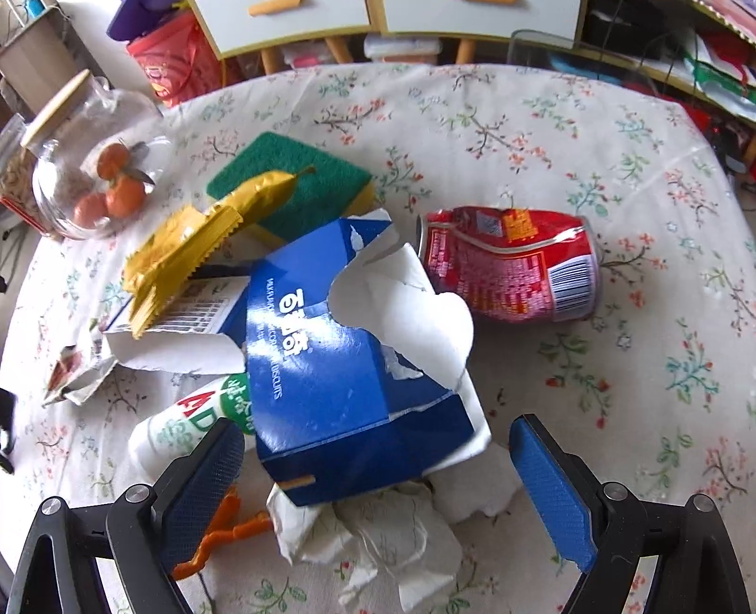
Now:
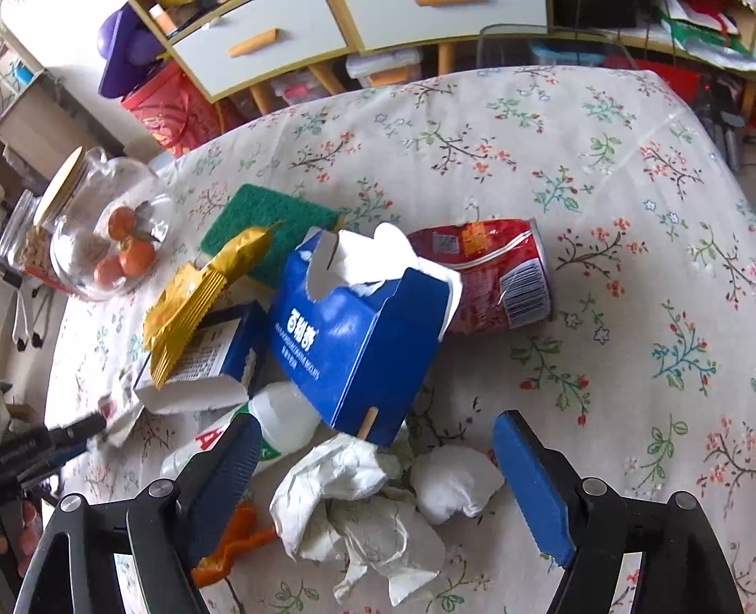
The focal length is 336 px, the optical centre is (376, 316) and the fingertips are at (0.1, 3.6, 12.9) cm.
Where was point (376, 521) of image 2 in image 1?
[393, 520]
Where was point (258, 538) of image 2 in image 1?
[242, 529]
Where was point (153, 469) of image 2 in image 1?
[117, 437]
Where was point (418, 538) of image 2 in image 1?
[436, 538]
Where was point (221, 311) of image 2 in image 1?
[217, 267]
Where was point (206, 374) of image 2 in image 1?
[201, 330]
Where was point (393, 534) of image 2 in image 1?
[413, 534]
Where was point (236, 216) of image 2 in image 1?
[252, 162]
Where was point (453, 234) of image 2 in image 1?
[496, 217]
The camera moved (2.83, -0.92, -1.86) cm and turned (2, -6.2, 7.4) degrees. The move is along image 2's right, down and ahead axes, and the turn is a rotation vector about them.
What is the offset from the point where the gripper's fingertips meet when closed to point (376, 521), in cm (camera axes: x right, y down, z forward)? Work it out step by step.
In image 1: (393, 520)
Lens distortion: significant, but it mostly cancels in the depth
Corrected for the turn = (393, 520) rotated by (-2, 6.2, -7.4) degrees = (459, 533)
Parallax in x = 459 - 376 = 83 px
Pixels from centre = 459 - 376 = 83 px
Depth = (focal length * move right - pixels from centre * move ahead) / parallax = (336 * 2.83 - 83 * (-1.86)) / 83 = (950.88 - (-154.38)) / 83 = 1105.26 / 83 = 13.3 cm
Right of the camera ~ 0.0 cm
Down from the camera ~ 9.4 cm
From the fingertips = (right, down, depth) - fingertips = (0.0, 9.4, 13.3) - (0.1, 3.6, 12.9) = (-0.1, 5.8, 0.4) cm
Would closing now pinch that exact spot? no
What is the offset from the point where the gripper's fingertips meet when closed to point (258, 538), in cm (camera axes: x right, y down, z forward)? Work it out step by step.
In image 1: (242, 529)
Lens distortion: too large to triangulate
Depth ~ 15.0 cm
Right of the camera ~ -6.6 cm
Down from the camera ~ 12.5 cm
From the fingertips = (right, down, depth) - fingertips = (-6.6, 12.5, 15.0) - (0.1, 3.6, 12.9) = (-6.7, 8.9, 2.1) cm
Would closing now pinch that exact spot? no
